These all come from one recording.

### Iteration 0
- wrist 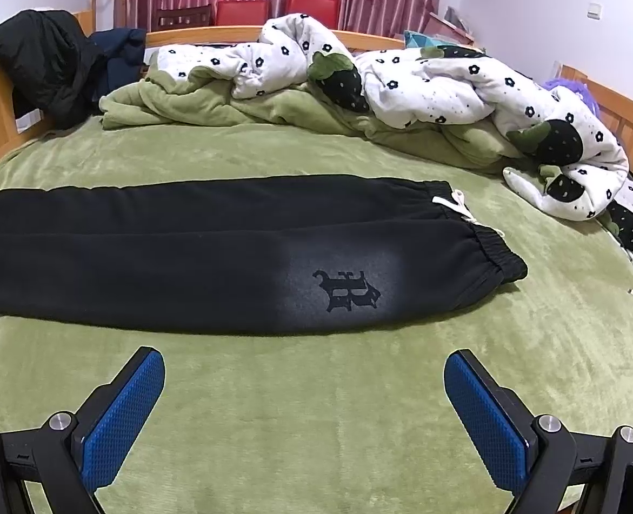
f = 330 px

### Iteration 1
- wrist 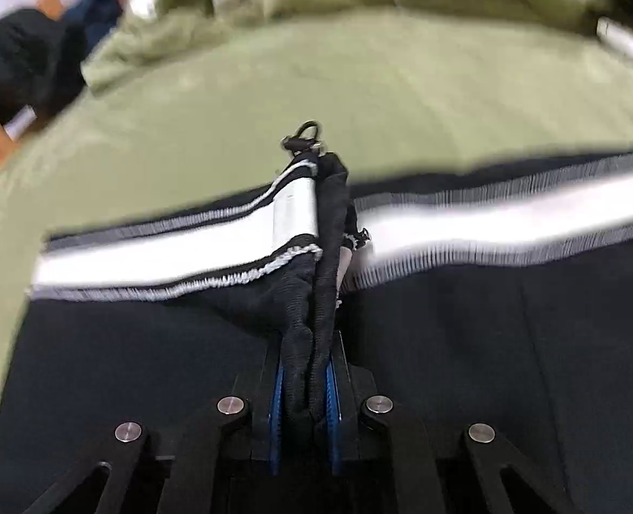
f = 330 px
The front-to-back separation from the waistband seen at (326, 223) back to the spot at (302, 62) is 25.3 cm.
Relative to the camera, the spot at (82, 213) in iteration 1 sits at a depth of 30.7 cm.
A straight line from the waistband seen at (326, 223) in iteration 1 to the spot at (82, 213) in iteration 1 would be 32.6 cm long.
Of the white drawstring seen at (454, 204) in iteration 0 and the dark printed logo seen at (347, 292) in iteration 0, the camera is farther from the white drawstring.
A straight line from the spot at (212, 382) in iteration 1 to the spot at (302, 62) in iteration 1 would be 39.3 cm long.
